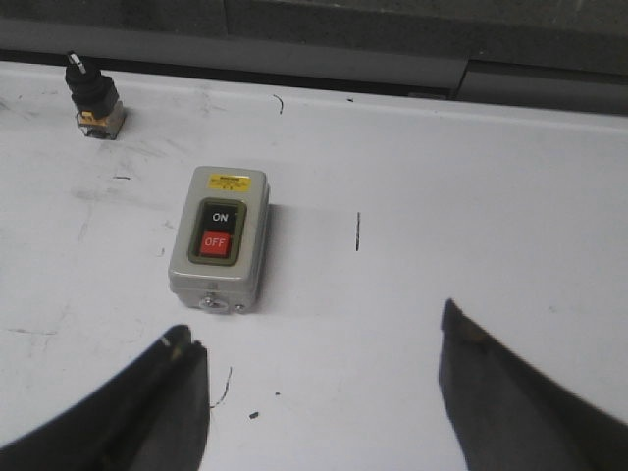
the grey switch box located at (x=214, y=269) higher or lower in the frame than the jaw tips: higher
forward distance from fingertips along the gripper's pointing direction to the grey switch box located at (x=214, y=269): 0.186 m
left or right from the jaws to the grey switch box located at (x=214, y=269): left
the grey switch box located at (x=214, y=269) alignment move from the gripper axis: 0.068 m left / 0.067 m down
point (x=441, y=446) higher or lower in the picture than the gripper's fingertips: lower
